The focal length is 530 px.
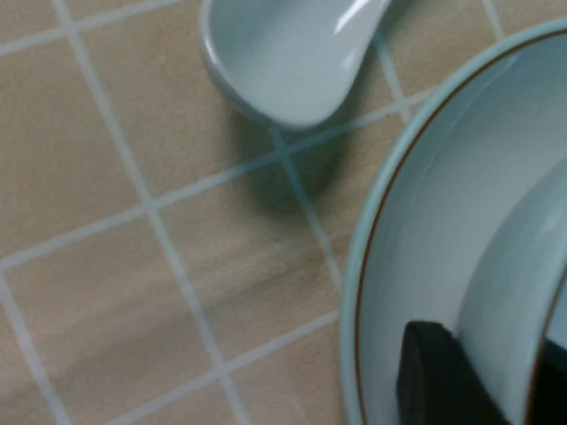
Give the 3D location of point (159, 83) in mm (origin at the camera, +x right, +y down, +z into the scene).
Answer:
(-32, -33, 138)

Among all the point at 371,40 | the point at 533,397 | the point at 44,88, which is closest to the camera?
the point at 533,397

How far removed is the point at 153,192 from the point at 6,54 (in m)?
0.047

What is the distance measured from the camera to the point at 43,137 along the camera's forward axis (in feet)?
0.426

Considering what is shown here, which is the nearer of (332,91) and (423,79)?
(332,91)

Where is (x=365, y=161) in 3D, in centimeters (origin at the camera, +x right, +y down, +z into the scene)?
(2.3, -1.5, 15.4)

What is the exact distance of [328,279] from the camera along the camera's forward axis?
0.490 feet

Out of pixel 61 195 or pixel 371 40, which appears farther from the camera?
pixel 371 40

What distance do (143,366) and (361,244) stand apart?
0.063 m

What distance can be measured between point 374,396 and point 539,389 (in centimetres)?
4.7

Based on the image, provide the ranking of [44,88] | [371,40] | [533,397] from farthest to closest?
[371,40], [44,88], [533,397]

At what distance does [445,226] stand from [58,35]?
112mm

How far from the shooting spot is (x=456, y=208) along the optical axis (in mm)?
151

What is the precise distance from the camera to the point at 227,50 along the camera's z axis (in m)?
0.126

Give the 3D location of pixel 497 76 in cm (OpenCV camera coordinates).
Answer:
(5.7, -3.6, 14.6)

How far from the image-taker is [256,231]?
0.144 meters

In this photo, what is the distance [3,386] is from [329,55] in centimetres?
11.4

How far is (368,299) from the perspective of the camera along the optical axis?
0.137 meters

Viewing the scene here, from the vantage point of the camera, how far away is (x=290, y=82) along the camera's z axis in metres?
0.135

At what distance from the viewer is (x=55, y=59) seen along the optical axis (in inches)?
5.17

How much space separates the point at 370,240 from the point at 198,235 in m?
0.044

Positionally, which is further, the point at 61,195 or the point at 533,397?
the point at 61,195

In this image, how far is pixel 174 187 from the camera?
0.138 meters
